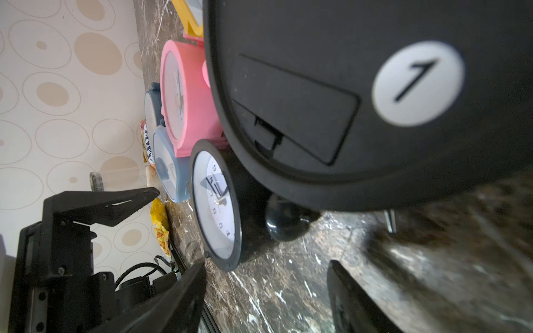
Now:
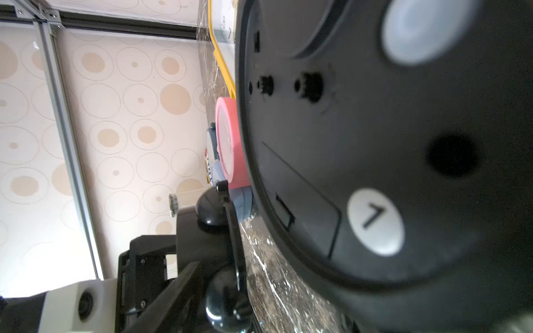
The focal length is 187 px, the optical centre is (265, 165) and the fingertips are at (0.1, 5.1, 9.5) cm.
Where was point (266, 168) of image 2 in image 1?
[244, 88]
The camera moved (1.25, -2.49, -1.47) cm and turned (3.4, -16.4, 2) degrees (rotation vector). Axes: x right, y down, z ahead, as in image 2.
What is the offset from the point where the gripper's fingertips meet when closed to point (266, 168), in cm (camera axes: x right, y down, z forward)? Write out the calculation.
Same point in image 1: (244, 88)
Lens distortion: small
Corrected for the turn = (244, 88) rotated by (-3.4, 16.4, -2) degrees = (295, 100)
Disparity in y = 100 - 168 = -68 px
Pixels from centre = 100 - 165 = -65 px
Depth = (focal length * move down - pixels from centre * move ahead) / disparity = (187 * (-2.49) - (-65) * (-1.47)) / (-68) = (-465.63 - 95.55) / (-68) = -561.18 / (-68) = 8.3 cm
Right of the camera = (x - centre x) * depth / focal length = (266 - 265) * 8.3 / 187 = 0.0 cm
Down from the camera = (y - centre y) * depth / focal length = (168 - 165) * 8.3 / 187 = 0.1 cm
Offset = (right, down, depth) - fingertips = (0.0, 0.1, 8.3) - (0.1, 5.1, 9.5) = (-0.1, -5.0, -1.2) cm
Between the fingers? no
